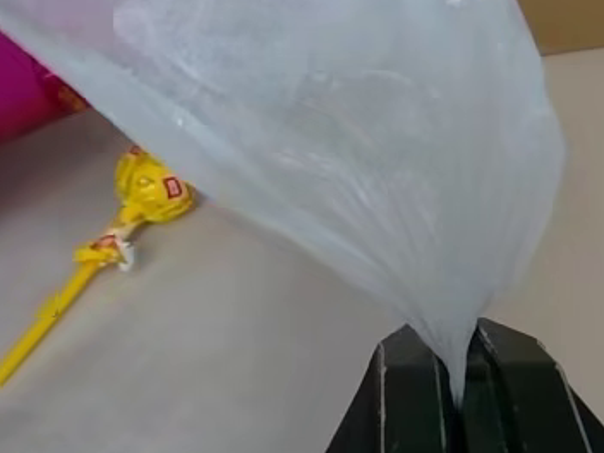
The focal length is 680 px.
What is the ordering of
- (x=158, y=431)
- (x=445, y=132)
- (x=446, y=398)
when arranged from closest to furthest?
(x=446, y=398) → (x=445, y=132) → (x=158, y=431)

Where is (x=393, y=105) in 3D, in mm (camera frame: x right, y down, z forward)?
(13, -17, 99)

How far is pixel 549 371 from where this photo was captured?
0.069m

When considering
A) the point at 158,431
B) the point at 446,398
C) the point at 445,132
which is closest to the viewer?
the point at 446,398

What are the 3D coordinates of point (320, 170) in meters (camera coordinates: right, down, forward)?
(0.003, -0.007, 0.091)

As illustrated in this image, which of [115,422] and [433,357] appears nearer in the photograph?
[433,357]

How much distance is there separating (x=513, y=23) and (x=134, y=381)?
12.4 centimetres

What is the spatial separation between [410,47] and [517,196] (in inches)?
1.12

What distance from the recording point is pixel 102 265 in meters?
0.199

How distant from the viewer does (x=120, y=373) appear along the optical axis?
0.581 ft

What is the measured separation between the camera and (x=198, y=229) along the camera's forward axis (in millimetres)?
208

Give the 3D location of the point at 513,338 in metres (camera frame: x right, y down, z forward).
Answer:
(0.025, 0.013, 0.076)

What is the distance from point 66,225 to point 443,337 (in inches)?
6.27

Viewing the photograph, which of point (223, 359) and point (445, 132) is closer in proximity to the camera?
point (445, 132)

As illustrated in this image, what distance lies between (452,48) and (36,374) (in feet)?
0.436

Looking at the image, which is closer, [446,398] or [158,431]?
[446,398]

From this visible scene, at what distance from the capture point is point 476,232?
0.089 m

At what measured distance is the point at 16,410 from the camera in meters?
0.171

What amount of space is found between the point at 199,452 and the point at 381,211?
0.099 m

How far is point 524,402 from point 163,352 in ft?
0.426

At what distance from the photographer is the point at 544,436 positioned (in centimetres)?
6.1

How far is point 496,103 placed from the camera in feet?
0.333

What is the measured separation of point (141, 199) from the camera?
0.659 ft
